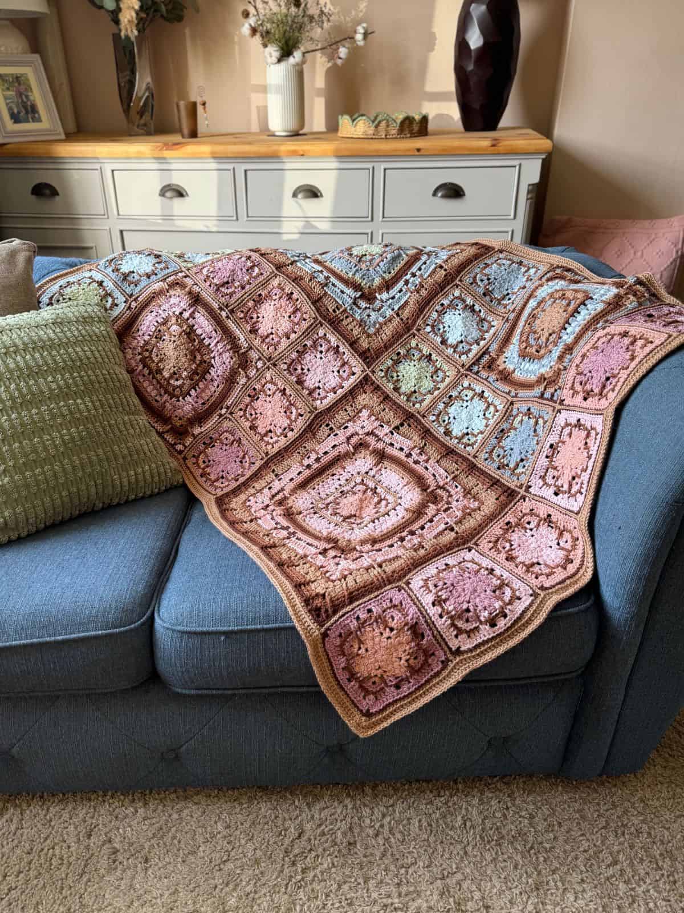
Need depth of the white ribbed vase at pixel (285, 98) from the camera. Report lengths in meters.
~2.713 m

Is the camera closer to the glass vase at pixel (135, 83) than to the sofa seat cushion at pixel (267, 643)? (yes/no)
no

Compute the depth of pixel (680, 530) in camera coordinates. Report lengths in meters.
~1.635 m

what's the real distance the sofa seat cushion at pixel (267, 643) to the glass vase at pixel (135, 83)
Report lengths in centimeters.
~177.8 cm

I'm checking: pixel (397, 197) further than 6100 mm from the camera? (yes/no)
no

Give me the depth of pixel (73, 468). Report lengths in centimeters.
~177.3 cm

